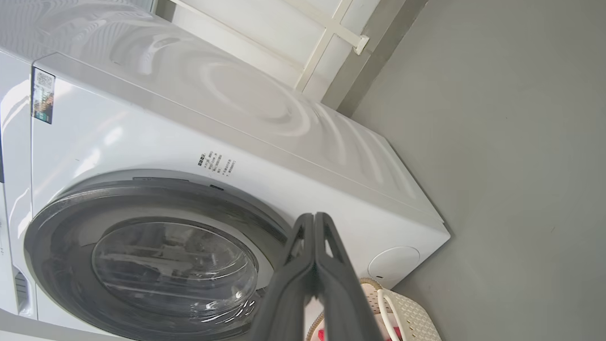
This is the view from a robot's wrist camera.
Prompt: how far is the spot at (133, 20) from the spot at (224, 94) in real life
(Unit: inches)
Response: 9.8 in

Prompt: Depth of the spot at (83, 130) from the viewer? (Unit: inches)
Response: 13.7 in

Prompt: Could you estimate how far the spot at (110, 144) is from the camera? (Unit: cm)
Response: 36.4 cm

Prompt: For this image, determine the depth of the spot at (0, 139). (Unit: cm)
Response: 33.7 cm

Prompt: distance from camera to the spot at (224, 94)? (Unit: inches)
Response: 18.4 in

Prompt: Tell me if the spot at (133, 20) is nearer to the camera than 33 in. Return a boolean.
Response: true

